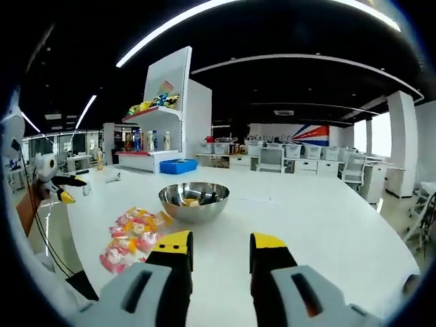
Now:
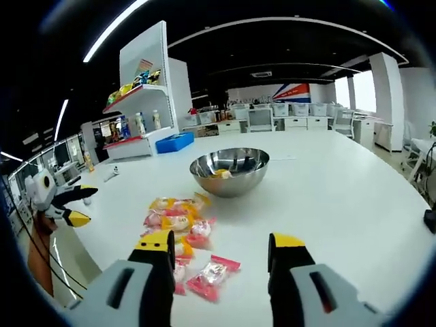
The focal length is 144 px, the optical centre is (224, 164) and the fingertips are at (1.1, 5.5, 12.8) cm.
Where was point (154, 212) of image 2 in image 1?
[125, 216]
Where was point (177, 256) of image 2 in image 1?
[121, 247]
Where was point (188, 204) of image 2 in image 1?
[151, 218]
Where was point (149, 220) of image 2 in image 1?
[120, 220]
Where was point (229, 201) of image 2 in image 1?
[191, 226]
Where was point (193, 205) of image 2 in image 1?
[154, 220]
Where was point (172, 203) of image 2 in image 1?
[141, 214]
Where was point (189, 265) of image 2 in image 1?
[126, 256]
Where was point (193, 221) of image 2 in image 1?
[148, 231]
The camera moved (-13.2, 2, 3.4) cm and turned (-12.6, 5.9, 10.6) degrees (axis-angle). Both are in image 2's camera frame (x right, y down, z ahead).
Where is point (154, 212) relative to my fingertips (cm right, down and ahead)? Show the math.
Same point in image 1: (125, 216)
Lens distortion: too large to triangulate
Depth ~ 29.4 cm
Right of the camera ~ -16.5 cm
Down from the camera ~ 11.4 cm
From the fingertips = (right, down, depth) - fingertips = (-16.5, 11.4, 29.4) - (1.1, 5.5, 12.8) = (-17.6, 5.9, 16.6) cm
Would closing now pinch that exact spot? no
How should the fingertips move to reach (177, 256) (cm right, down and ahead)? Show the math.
Same point in image 1: (121, 247)
Lens distortion: too large to triangulate
Depth ~ 19.2 cm
Right of the camera ~ -7.8 cm
Down from the camera ~ 15.2 cm
From the fingertips = (right, down, depth) - fingertips = (-7.8, 15.2, 19.2) - (1.1, 5.5, 12.8) = (-8.9, 9.7, 6.4) cm
Would closing now pinch that exact spot? no
